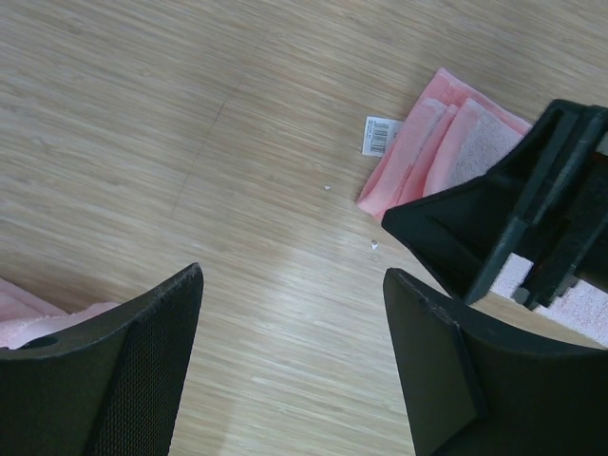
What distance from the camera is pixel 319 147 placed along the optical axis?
0.989 ft

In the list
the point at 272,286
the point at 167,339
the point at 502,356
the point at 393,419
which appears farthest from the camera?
the point at 393,419

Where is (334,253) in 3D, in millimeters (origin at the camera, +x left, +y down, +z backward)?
(-25, 19, -315)

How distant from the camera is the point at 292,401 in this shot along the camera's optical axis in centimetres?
33.3

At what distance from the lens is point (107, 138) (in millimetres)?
293

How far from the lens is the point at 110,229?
0.996ft

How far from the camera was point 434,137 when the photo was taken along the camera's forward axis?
0.29 metres

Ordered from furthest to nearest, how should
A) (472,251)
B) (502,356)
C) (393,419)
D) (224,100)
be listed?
(393,419)
(224,100)
(472,251)
(502,356)

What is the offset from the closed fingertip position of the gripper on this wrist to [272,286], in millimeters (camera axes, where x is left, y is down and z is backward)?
(24, 30, -167)

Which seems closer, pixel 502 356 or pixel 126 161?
pixel 502 356

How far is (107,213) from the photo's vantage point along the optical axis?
0.30 metres

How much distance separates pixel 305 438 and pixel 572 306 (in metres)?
0.26

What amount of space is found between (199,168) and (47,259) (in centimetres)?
14.8

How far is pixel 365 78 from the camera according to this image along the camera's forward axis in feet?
0.97

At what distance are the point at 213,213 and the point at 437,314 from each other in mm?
239

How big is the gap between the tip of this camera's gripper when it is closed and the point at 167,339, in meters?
0.06

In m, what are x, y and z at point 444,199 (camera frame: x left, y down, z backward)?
(-0.075, -0.017, -0.200)

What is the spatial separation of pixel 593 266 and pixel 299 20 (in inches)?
9.99

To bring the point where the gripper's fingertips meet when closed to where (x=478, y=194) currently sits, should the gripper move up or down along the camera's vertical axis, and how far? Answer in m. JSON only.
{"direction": "up", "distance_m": 0.036}

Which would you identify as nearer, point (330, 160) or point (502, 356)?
point (502, 356)

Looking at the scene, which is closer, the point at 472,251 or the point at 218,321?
the point at 472,251

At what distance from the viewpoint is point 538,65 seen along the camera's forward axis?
299mm

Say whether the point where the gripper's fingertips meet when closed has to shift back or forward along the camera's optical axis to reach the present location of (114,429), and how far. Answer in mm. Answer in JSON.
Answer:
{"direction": "back", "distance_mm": 72}

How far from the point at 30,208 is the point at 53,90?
0.313 feet

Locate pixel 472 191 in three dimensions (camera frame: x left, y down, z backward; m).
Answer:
(-0.084, -0.019, -0.187)

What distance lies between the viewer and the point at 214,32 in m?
0.28
